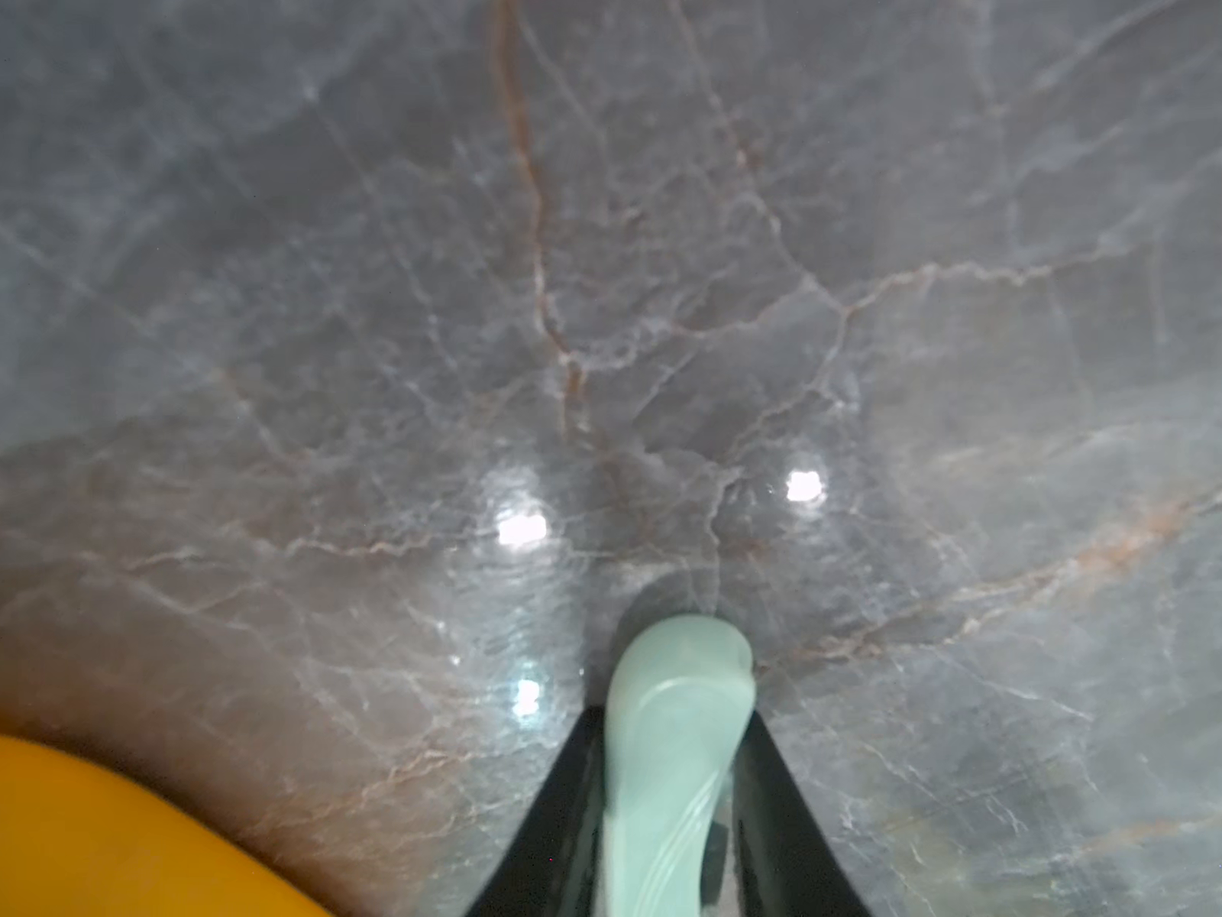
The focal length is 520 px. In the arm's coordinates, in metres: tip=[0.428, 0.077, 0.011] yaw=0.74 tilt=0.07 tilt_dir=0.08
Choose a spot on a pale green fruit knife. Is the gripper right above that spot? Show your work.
Pale green fruit knife: at (677, 763)
Spot straight below the gripper: (665, 739)
Offset right in the image ≈ 0.002 m
Offset up in the image ≈ 0.006 m, after correcting for the viewing angle (in raw pixels, the point is below the landing spot)
Image right, in the arm's axes = (cos(yaw), sin(yaw)) = (cos(0.74), sin(0.74)) = (0.738, 0.674)
Image up, in the arm's axes = (-sin(yaw), cos(yaw)) = (-0.674, 0.738)
Move = offset right × image right + offset up × image up = 0.002 × (0.738, 0.674) + 0.006 × (-0.674, 0.738) = (-0.003, 0.006) m
Goal = tip + move = (0.428, 0.077) + (-0.003, 0.006) = (0.425, 0.083) m
Distance to move = √((-0.003)² + 0.006²) = 0.007 m
Lined up (within 0.02 m)? 0.007 < 0.02, so yes
